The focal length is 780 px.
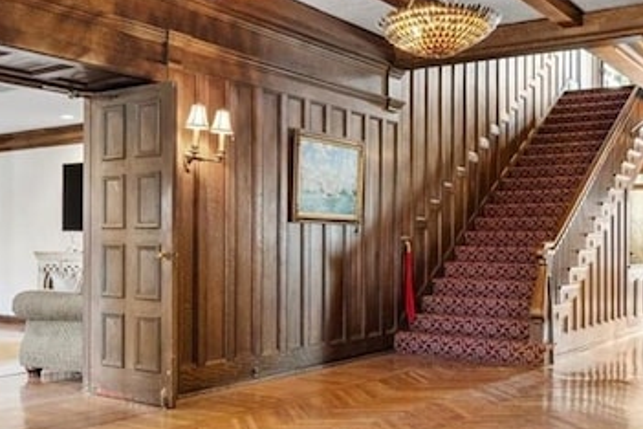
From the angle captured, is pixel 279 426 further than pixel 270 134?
No

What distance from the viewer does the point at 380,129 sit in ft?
25.6

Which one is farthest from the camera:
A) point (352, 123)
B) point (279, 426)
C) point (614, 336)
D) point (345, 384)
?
point (614, 336)

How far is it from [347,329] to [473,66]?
3.91 m

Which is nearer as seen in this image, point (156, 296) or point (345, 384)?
point (156, 296)

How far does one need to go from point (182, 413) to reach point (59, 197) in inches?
267

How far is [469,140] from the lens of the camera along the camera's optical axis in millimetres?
9578

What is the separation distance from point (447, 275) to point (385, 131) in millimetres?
1981

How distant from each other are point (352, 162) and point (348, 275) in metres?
1.06

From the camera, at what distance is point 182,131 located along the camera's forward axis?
5.53m

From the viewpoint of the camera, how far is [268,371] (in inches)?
250

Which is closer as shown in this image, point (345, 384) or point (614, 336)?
point (345, 384)

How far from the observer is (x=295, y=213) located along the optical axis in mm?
6636

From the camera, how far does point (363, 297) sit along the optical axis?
7.59 m

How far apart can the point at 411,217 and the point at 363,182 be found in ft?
3.63

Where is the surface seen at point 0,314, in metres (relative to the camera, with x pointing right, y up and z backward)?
(-4.80, -1.50, -11.38)

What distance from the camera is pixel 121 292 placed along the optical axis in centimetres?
548

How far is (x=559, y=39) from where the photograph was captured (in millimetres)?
6983

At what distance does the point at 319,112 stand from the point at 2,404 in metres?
3.56

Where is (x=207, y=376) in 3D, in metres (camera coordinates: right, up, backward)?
(-0.84, -1.20, -5.73)

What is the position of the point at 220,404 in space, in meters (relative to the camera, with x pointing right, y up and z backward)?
(-0.69, -1.30, -5.30)

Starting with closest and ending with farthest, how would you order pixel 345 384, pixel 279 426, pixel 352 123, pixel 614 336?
pixel 279 426 < pixel 345 384 < pixel 352 123 < pixel 614 336

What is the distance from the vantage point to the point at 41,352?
20.6 ft
